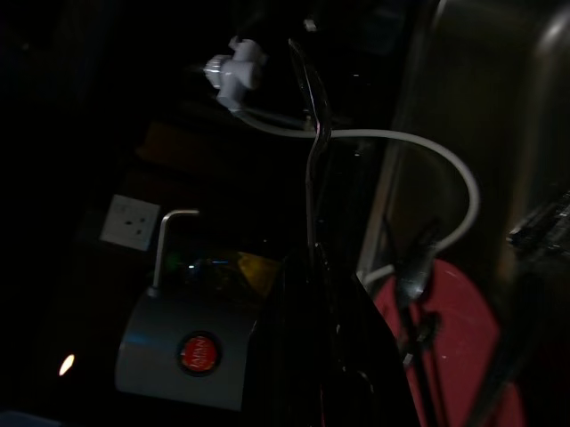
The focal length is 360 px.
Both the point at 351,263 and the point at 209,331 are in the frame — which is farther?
the point at 351,263

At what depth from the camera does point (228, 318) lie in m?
0.408

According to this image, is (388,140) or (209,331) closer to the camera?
(209,331)

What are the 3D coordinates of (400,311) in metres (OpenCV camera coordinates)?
(0.083, 0.066, 0.259)

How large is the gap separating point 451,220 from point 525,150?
0.491ft

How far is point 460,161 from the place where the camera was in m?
0.495

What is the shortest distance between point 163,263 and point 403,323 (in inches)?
10.60

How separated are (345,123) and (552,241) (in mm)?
315

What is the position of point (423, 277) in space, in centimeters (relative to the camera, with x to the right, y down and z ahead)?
(9.4, 3.9, 24.3)

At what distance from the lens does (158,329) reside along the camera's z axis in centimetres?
38.4

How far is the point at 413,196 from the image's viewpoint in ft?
1.669

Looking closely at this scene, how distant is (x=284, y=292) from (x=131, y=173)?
593mm

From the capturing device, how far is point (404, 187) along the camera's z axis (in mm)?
510

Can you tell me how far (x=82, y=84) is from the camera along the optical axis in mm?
584

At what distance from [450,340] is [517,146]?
42.1 cm

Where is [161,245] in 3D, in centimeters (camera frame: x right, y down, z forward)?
(-13.8, 2.8, 39.3)

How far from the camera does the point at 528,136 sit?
20.03 inches

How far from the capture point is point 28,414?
0.456 metres

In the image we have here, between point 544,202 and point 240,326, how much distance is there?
16.63 inches

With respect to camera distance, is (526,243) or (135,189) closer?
(526,243)

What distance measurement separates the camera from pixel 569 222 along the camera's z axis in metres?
0.421
